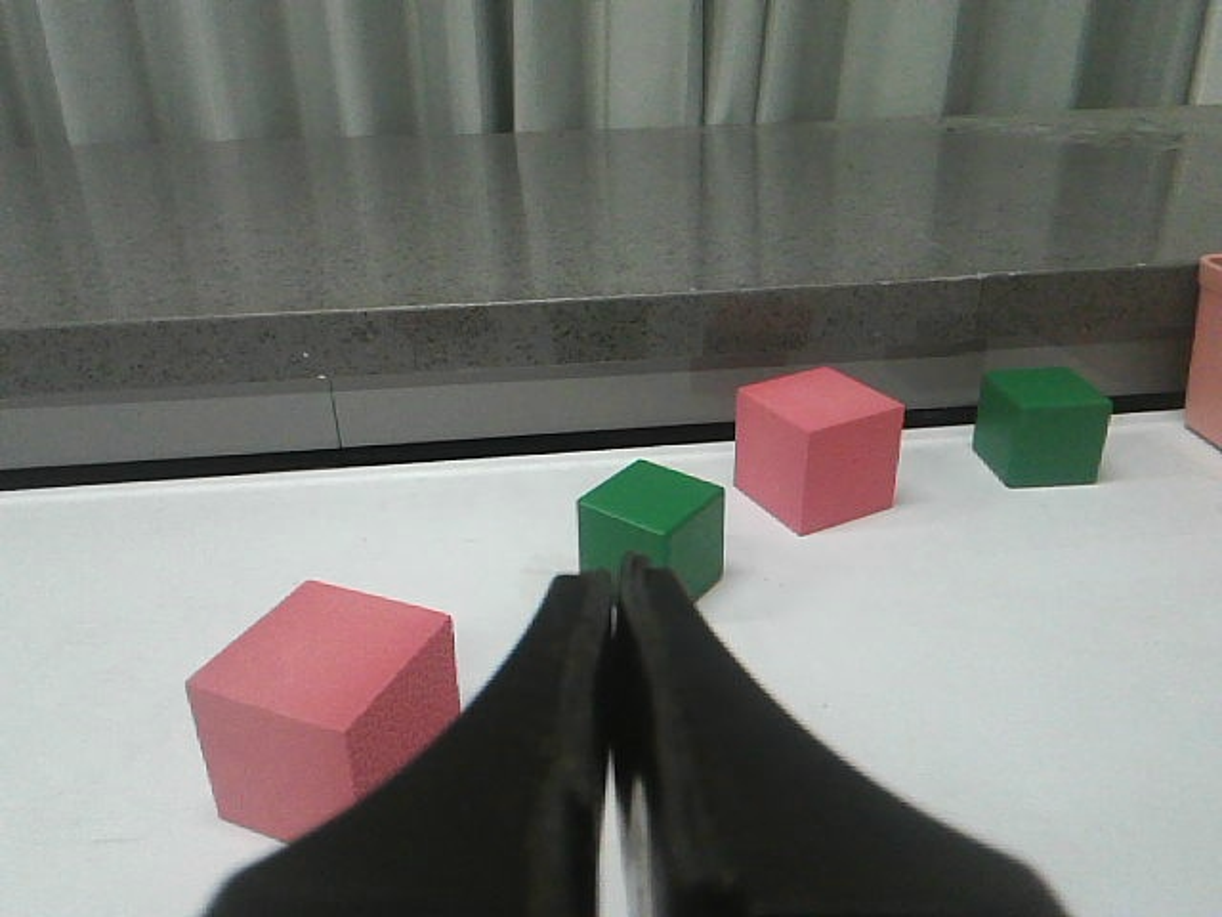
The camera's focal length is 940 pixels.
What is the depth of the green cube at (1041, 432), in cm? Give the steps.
True size ≈ 6.4 cm
Edges: (1041, 369), (1041, 486)
Apparent size = 486 − 369 = 117 px
Distance = focal length × true size ÷ apparent size = 940 × 6.4 ÷ 117 = 51.4 cm
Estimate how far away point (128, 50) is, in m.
1.008
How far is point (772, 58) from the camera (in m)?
1.003
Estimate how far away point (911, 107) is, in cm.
102.5
